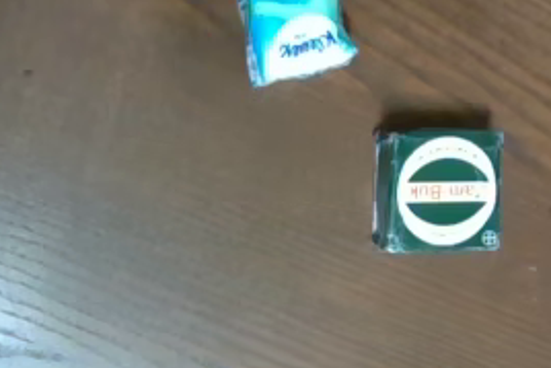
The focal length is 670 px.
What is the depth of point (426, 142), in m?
0.339
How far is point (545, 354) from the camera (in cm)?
38.8
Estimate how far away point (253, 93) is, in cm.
34.7
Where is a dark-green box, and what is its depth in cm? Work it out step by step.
Location: (438, 165)
Opposite edges: (375, 191), (500, 191)
Span in pixels = 500 - 375 = 125 px
Physical span ≈ 6.6 cm
Depth = focal length × physical span / span in pixels = 670 × 6.6 / 125 = 35.4 cm
